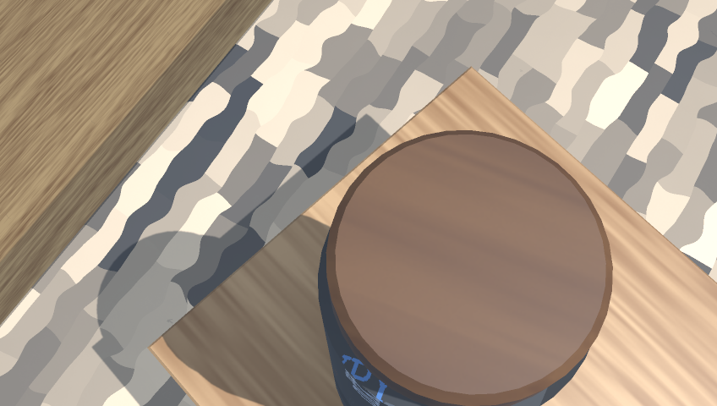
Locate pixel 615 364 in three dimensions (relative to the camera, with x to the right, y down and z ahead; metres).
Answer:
(0.096, 0.060, 0.295)

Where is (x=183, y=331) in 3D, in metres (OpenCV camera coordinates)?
(-0.066, 0.049, 0.300)

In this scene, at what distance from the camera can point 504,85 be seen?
46.1 cm

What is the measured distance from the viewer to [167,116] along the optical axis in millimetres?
1342

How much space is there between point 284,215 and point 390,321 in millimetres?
277

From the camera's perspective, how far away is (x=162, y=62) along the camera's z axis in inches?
54.30

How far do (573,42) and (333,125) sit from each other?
15.2cm

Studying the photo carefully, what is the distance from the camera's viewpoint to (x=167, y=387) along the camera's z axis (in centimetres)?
40.1

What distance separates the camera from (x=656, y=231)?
314mm

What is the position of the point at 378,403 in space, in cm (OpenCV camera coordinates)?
(0.5, 4.6, 18.1)

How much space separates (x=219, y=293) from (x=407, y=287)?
0.511 ft

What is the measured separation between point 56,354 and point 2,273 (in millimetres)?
933

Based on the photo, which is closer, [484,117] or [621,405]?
[621,405]

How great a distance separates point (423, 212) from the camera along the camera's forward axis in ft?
0.555

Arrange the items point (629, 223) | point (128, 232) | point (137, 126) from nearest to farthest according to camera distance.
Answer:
point (629, 223) → point (128, 232) → point (137, 126)

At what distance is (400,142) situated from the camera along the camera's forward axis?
0.327m

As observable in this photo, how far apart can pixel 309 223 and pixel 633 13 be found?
0.903 feet

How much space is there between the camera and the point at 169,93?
1.358 metres

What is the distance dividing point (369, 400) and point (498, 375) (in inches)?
1.65

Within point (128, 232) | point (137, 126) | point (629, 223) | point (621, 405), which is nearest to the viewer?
point (621, 405)

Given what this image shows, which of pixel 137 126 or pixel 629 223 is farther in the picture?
pixel 137 126

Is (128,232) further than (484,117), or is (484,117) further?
(128,232)

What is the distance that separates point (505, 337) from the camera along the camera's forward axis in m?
0.160
